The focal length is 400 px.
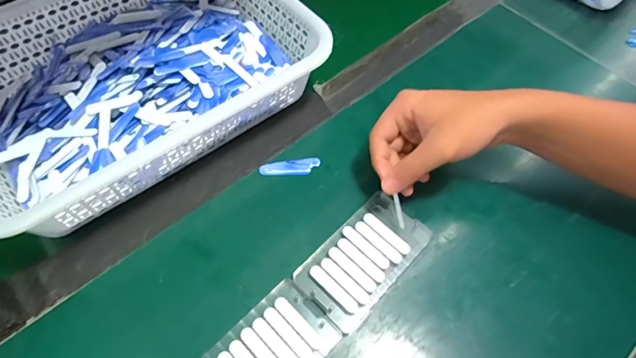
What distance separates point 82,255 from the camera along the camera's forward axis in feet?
1.18

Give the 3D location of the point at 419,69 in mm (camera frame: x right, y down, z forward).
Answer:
(129, -139, 509)

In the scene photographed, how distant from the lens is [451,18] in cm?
53.6

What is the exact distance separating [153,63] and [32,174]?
0.534 feet

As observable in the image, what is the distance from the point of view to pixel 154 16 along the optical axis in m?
0.47

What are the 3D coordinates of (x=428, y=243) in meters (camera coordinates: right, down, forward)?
(0.104, 0.061, 0.376)

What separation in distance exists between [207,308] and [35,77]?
342 mm

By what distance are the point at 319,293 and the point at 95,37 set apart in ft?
1.24

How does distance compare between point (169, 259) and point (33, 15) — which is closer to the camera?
point (169, 259)

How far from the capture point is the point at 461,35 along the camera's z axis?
1.777 ft

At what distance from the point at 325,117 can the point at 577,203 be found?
284 mm

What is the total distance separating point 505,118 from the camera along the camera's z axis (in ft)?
1.08

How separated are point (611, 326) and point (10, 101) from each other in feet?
2.08

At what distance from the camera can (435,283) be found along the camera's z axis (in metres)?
0.36

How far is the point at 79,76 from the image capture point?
432 mm

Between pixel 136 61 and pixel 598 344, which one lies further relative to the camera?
pixel 136 61

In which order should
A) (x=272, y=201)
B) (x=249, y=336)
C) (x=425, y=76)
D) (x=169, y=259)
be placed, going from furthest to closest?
(x=425, y=76), (x=272, y=201), (x=169, y=259), (x=249, y=336)

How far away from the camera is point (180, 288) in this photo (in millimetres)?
345

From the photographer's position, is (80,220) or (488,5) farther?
(488,5)

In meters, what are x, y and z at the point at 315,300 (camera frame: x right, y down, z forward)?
(-0.002, 0.103, 0.340)

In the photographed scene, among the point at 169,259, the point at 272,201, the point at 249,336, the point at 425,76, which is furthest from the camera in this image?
the point at 425,76

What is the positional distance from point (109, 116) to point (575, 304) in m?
0.48

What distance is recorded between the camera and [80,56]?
446 mm
